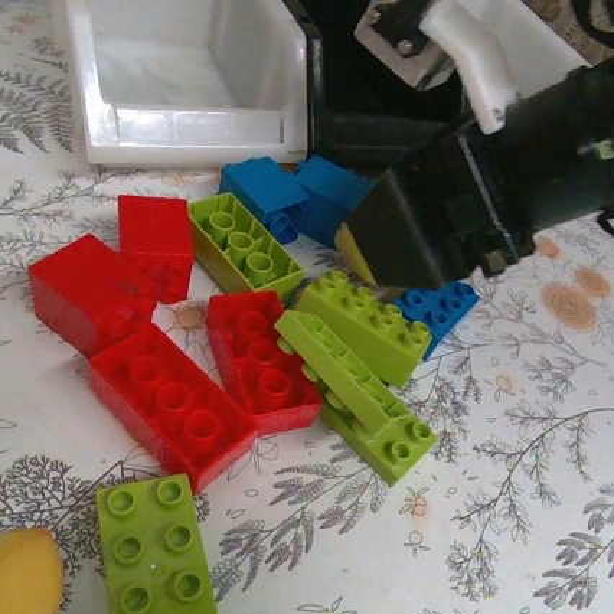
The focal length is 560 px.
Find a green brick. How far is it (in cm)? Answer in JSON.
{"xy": [388, 342], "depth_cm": 25.9}
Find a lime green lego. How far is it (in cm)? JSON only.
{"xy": [157, 580], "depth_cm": 17.8}
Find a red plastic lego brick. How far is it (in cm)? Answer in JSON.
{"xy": [263, 378], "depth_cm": 23.4}
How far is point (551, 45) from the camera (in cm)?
43.9
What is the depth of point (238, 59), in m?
0.377
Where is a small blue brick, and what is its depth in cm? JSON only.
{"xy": [443, 309], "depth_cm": 29.7}
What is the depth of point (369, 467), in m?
0.248
